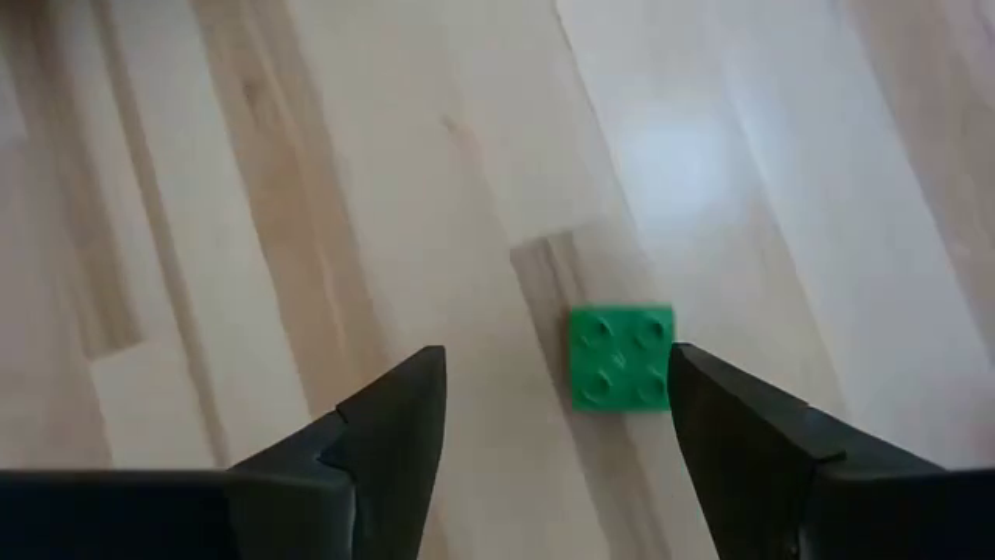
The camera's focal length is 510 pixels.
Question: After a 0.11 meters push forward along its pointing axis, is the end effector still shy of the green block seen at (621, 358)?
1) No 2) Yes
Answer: 1)

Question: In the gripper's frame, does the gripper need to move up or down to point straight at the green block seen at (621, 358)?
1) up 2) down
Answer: 2)

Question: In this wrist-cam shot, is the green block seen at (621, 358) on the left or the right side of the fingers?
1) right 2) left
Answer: 1)

